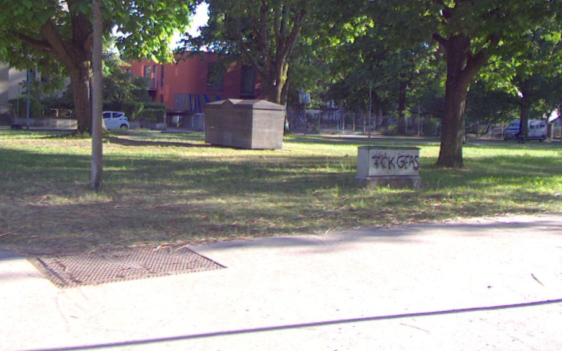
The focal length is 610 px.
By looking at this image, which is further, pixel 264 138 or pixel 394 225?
pixel 264 138

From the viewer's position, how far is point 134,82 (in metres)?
49.3

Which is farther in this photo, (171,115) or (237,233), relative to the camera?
(171,115)

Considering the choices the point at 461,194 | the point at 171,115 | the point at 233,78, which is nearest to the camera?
the point at 461,194

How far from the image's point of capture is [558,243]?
25.6 feet

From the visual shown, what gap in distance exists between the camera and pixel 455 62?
1711cm

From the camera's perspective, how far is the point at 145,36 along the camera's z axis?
2103 centimetres

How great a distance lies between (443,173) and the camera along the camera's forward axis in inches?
552

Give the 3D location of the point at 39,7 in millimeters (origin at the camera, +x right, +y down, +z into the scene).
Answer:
(-6631, -4443, 15819)

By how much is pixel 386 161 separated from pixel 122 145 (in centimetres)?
824

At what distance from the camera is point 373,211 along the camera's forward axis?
29.0 ft

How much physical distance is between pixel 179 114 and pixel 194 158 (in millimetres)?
50344

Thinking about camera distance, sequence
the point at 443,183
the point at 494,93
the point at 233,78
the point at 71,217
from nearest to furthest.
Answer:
the point at 71,217, the point at 443,183, the point at 494,93, the point at 233,78

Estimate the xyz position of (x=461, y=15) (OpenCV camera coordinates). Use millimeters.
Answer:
(3763, -3276, 13597)

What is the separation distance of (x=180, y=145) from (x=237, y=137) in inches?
123

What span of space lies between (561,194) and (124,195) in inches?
332

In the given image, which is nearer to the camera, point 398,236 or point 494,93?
point 398,236

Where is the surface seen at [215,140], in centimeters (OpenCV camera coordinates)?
(-245, -121, 2230)

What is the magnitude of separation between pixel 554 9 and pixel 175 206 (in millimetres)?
10280

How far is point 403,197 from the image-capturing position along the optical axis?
10131mm

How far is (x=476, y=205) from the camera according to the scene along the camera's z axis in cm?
1033

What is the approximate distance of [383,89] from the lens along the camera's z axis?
67.5 metres

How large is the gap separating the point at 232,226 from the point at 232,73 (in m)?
65.6
